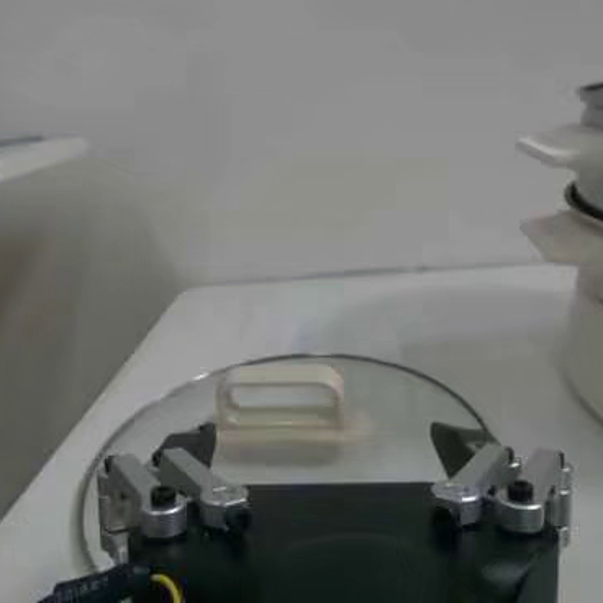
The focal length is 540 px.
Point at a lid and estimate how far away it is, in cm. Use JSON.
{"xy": [333, 389], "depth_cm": 33.9}
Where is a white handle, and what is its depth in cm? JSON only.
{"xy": [577, 148], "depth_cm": 30.6}
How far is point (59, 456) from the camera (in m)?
0.406
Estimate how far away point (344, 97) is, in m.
0.625
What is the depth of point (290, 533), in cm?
14.4
